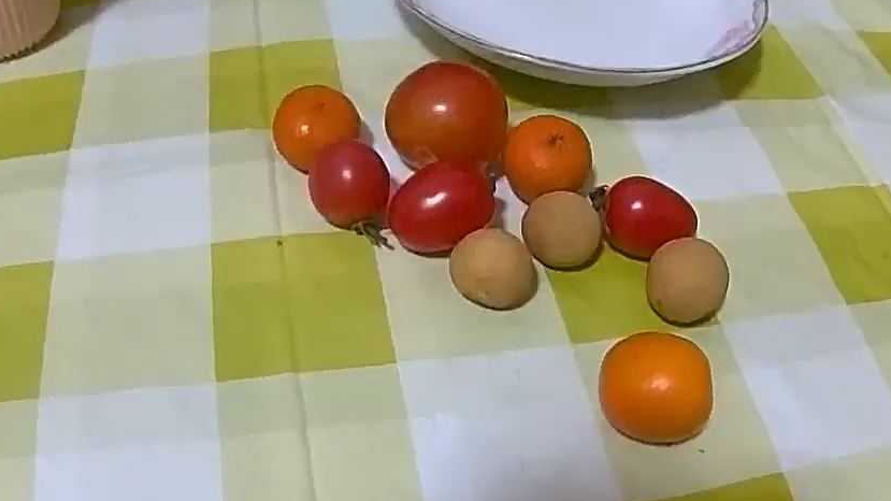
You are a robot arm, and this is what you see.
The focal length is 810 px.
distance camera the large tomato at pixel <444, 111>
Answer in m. 0.261 m
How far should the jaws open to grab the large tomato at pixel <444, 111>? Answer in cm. 4.2 cm
